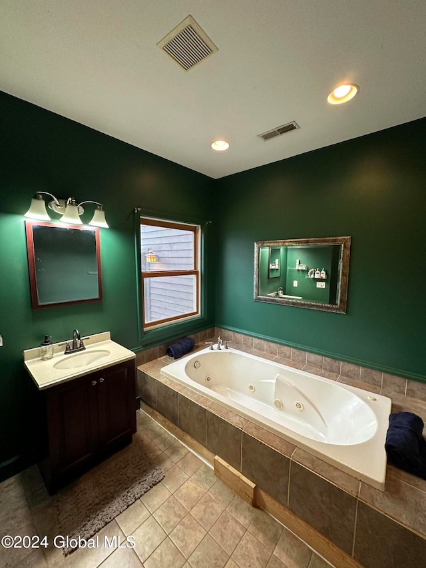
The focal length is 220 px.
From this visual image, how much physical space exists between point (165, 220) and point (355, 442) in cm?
265

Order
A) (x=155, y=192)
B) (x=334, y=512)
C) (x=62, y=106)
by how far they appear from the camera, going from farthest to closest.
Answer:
(x=155, y=192)
(x=62, y=106)
(x=334, y=512)

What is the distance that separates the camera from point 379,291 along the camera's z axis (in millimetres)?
1999

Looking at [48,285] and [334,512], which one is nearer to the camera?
[334,512]

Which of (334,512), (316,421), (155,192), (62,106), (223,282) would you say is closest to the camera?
(334,512)

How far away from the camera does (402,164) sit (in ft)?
6.01

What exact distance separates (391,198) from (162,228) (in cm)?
228

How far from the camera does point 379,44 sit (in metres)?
1.13

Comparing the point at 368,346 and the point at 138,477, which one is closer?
the point at 138,477

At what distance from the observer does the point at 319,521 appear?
1.22 m

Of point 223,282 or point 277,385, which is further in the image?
point 223,282

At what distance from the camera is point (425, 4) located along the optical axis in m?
0.95

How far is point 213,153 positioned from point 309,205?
3.77 ft

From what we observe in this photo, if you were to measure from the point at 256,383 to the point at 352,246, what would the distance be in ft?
5.73

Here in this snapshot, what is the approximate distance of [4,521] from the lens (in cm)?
136

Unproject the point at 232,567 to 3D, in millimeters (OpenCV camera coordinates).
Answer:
(103, 1490, 1167)

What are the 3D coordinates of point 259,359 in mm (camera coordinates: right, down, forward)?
(528, 859, 2529)

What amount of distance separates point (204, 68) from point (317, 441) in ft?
7.70

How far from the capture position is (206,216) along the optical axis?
304cm

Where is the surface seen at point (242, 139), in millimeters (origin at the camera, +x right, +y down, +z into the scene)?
(276, -1346, 2064)

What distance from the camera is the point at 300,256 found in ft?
8.21

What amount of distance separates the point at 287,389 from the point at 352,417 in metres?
0.58

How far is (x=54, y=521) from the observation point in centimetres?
136
